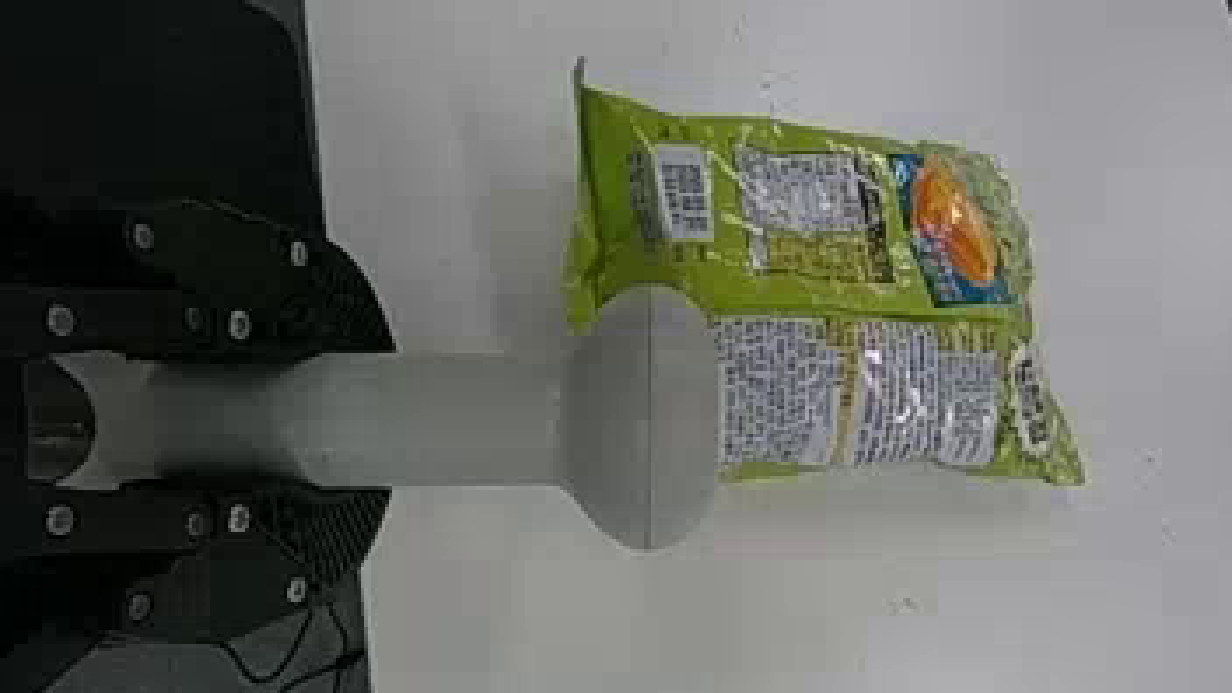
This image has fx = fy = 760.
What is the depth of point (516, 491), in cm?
28.4
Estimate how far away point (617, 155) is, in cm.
28.7
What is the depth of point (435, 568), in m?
0.268
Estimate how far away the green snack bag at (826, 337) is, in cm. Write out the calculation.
Actual size ≈ 14.0 cm
Edge pixels: (818, 466), (841, 134)
Size in pixels = √((841 - 818)² + (466 - 134)²) = 333 px
Depth = focal length × actual size / size in pixels = 760 × 14.0 / 333 = 32.0 cm
